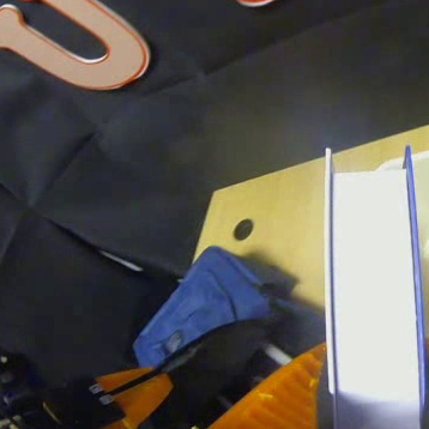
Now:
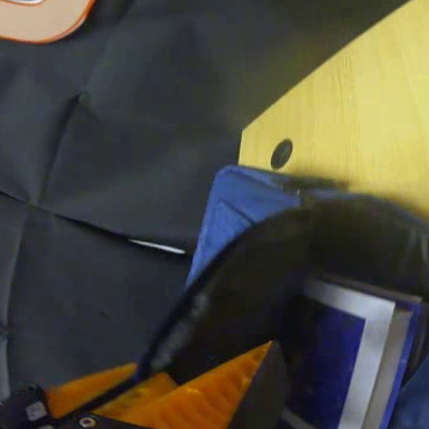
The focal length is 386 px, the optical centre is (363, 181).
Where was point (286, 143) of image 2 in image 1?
[248, 222]
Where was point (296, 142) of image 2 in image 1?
[257, 225]
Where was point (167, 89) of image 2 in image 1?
[167, 153]
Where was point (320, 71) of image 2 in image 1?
[288, 171]
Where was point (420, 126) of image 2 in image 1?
hidden
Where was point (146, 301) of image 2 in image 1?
[97, 301]
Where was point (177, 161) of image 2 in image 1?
[157, 203]
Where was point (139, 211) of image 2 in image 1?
[114, 233]
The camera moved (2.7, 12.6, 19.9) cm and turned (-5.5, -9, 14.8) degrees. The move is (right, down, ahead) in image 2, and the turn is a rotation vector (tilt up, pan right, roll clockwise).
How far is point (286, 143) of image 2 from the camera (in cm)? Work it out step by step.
Same point in image 1: (248, 222)
Lens distortion: too large to triangulate
Depth ≈ 59.2 cm
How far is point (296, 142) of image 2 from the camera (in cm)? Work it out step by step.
Same point in image 1: (257, 225)
Lens distortion: too large to triangulate
Depth ≈ 57.3 cm
